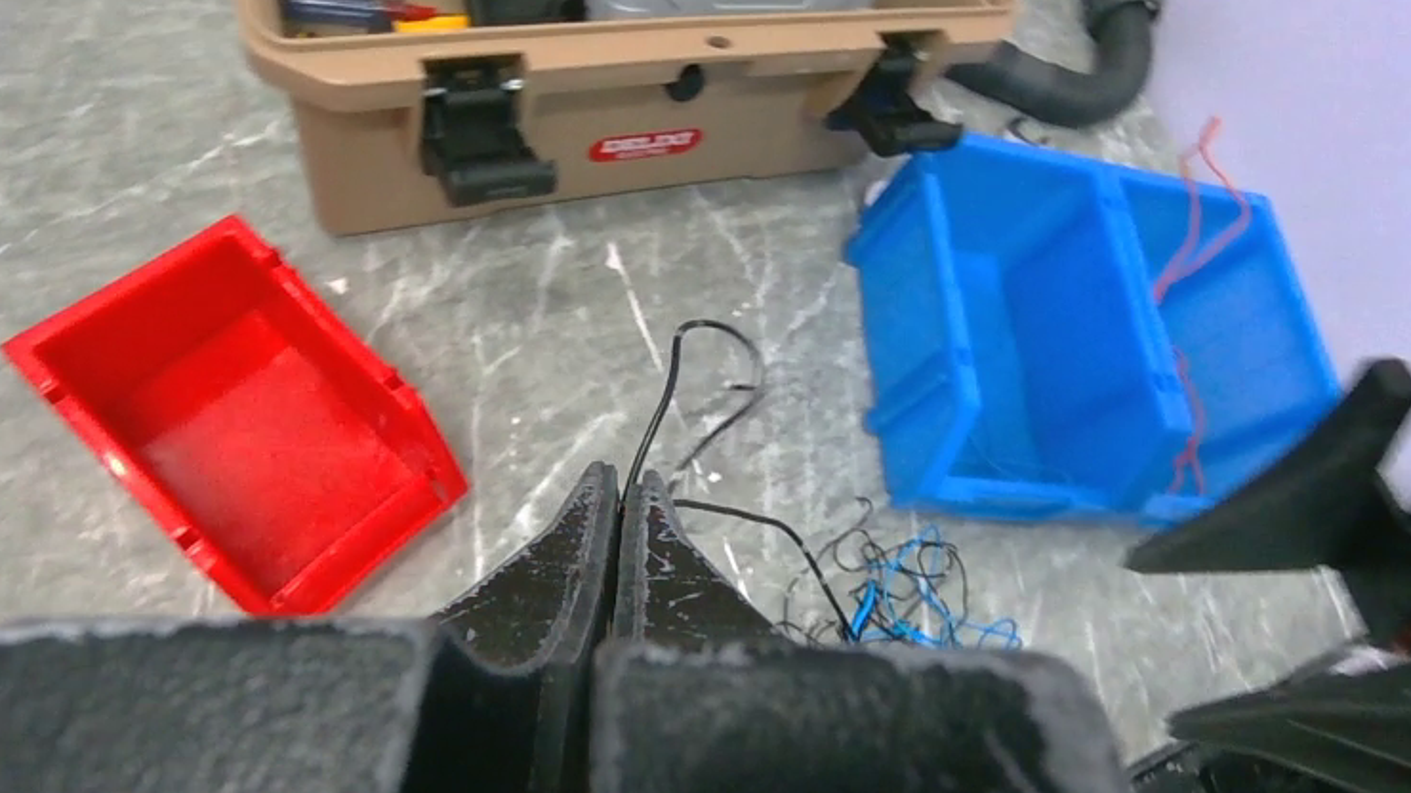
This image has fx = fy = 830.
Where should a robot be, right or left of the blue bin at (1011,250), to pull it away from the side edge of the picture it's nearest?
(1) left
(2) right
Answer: (1)
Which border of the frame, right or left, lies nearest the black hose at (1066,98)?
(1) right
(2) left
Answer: (1)
